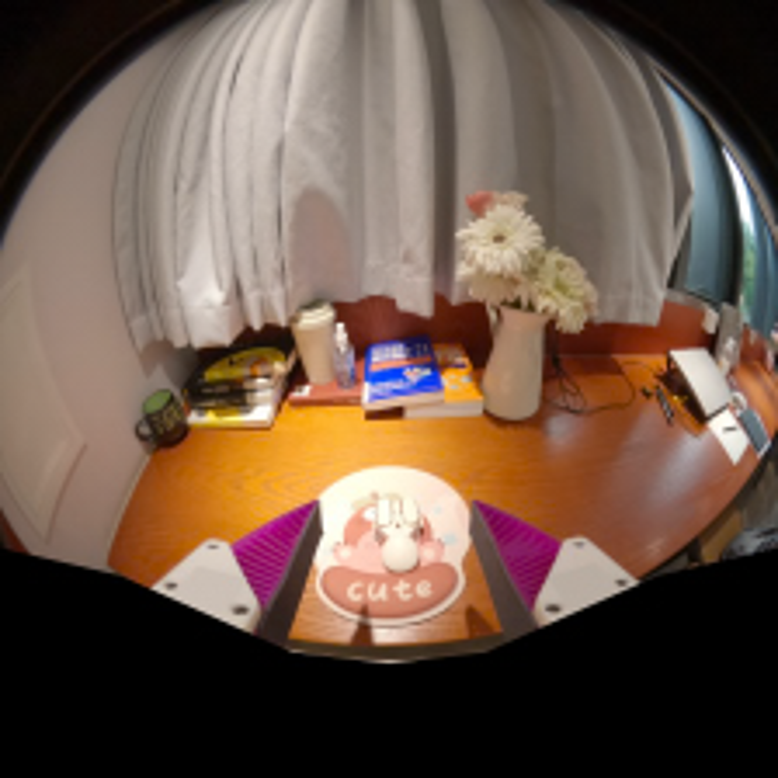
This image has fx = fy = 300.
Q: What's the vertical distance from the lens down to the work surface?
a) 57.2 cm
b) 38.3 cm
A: b
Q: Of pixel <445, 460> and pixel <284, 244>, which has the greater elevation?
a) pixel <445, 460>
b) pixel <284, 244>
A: b
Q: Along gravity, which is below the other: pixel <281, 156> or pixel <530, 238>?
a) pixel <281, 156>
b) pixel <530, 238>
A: b
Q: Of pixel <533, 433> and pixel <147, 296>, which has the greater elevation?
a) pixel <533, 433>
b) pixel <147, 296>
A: b
